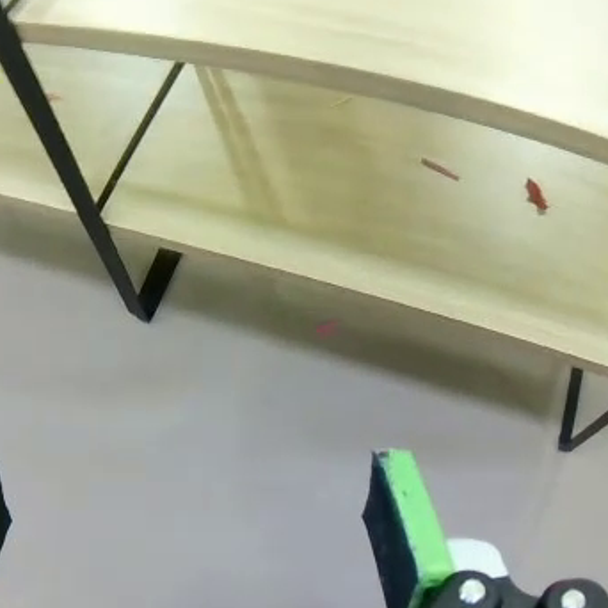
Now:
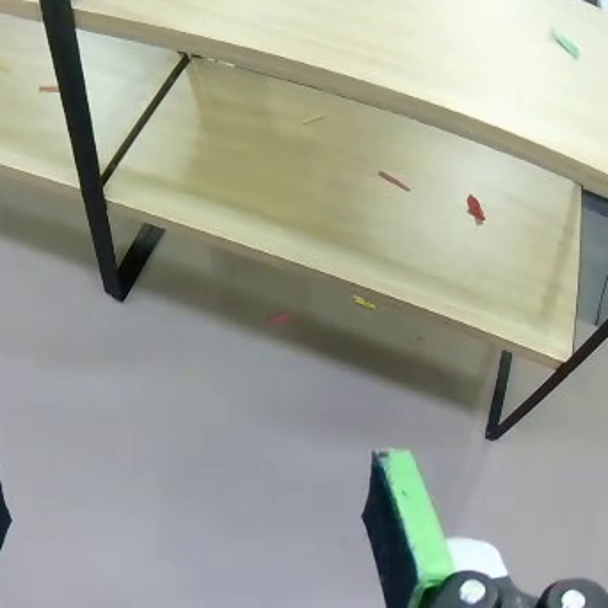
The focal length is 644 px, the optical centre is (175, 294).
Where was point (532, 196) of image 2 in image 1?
[599, 173]
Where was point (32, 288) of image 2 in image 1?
[52, 314]
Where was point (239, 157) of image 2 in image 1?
[254, 157]
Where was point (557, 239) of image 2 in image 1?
out of view
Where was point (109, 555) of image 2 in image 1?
[146, 604]
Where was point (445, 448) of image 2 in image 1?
[513, 466]
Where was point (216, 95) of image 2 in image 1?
[227, 85]
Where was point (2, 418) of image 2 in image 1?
[27, 460]
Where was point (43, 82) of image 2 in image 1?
hidden
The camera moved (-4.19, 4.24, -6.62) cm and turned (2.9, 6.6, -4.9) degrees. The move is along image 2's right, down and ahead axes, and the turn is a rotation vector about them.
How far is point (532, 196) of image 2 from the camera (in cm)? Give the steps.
In image 1: (599, 173)
Lens distortion: too large to triangulate
Depth ~ 50.0 cm
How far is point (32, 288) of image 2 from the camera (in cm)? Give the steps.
In image 1: (52, 314)
Lens distortion: small
With the camera's turn undone = (52, 314) rotated by (-2.9, -6.6, 4.9) degrees = (-30, 334)
Shift in x = -30 - 32 = -62 px
Pixels from centre = -30 - 175 = -205 px
Depth = (focal length * move right - pixels from centre * move ahead) / shift = (644 * (-4.19) - (-205) * (-6.62)) / (-62) = (-2698.36 - 1357.1) / (-62) = -4055.46 / (-62) = 65.4 cm
